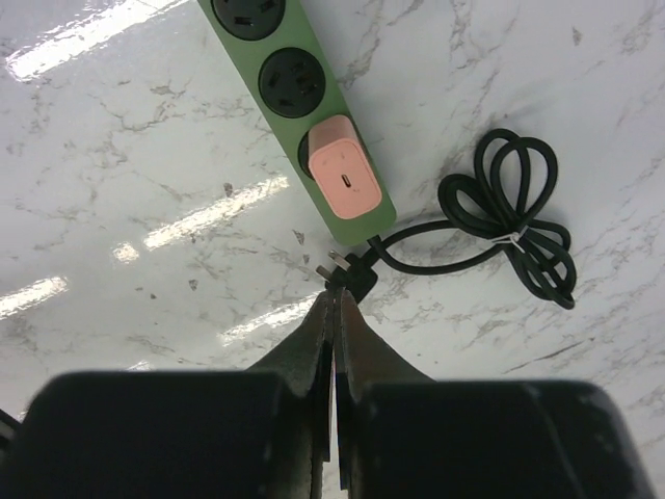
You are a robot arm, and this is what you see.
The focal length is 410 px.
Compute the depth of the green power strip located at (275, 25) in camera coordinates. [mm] 208mm
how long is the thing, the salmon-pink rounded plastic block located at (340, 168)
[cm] 5.6cm
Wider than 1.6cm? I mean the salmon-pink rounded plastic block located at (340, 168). Yes
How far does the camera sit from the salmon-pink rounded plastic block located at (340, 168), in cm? 20.3cm
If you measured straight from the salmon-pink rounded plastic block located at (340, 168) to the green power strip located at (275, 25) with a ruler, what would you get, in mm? 82mm
